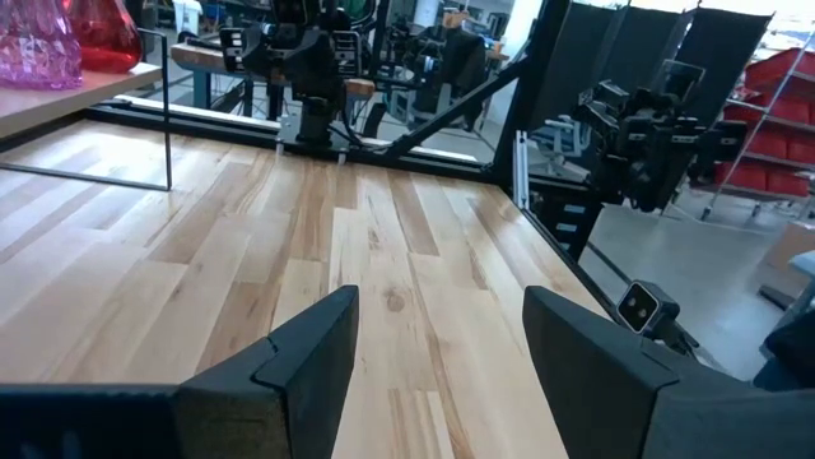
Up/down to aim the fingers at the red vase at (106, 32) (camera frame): up
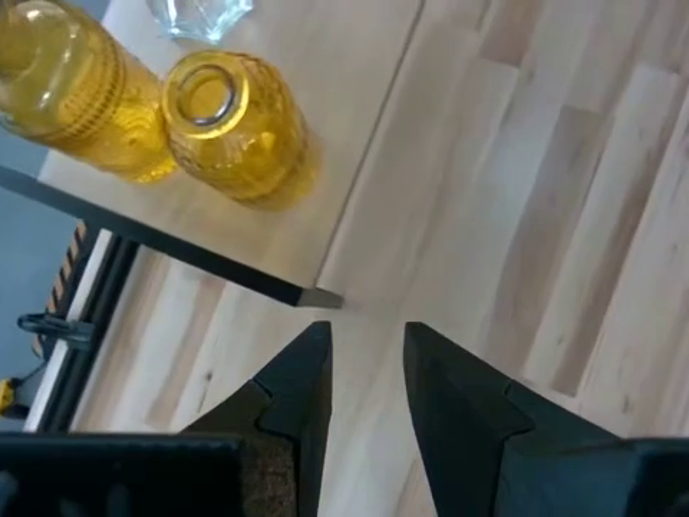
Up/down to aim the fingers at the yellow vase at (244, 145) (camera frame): up
